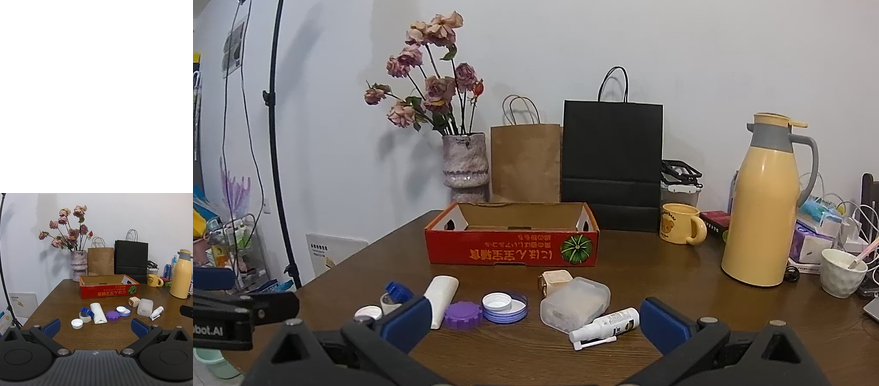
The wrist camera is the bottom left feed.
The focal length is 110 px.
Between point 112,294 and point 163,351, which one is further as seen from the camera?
point 112,294

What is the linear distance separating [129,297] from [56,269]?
0.68 metres

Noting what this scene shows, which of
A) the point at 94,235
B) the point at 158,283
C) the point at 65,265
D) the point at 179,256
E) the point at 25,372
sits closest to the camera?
the point at 25,372

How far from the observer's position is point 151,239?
81.8 centimetres

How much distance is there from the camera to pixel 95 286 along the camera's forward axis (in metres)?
0.56

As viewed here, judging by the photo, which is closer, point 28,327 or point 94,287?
point 28,327

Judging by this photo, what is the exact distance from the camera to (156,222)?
0.75 m

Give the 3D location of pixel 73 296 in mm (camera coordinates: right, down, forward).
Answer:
(-127, 38, 606)

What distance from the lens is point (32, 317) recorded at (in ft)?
1.32

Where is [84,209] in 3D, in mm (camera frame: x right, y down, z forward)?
(-66, -461, 511)

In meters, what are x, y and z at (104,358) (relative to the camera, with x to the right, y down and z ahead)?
(0.005, 0.038, 0.052)

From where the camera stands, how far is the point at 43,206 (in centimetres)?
71.7

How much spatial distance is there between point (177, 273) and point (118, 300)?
0.43 meters

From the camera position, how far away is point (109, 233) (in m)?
0.82

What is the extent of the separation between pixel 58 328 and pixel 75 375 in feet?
0.31

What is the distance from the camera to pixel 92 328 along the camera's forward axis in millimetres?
364

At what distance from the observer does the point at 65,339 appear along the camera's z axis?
0.31 metres

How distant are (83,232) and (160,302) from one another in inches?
24.97

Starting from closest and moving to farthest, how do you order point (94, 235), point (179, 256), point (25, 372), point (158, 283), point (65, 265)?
point (25, 372) < point (179, 256) < point (158, 283) < point (94, 235) < point (65, 265)

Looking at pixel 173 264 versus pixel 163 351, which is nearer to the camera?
pixel 163 351

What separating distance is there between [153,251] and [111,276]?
47.9 cm

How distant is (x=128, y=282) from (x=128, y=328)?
42.5cm

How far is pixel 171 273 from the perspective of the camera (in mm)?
864
